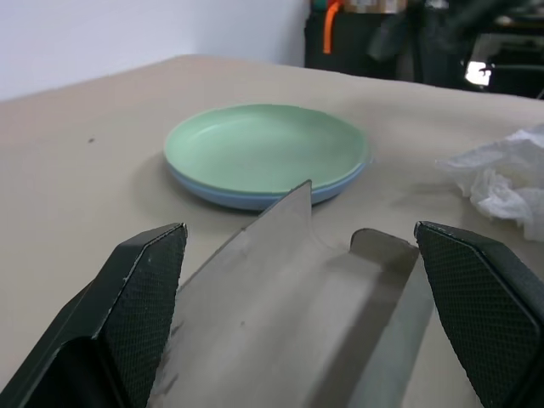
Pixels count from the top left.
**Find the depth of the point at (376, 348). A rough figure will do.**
18 cm

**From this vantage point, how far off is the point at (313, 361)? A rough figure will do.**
17 cm

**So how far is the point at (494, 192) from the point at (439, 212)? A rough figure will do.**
4 cm

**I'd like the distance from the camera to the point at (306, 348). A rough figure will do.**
18 cm

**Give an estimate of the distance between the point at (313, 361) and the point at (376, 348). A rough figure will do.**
3 cm

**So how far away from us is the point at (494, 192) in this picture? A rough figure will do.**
26 cm

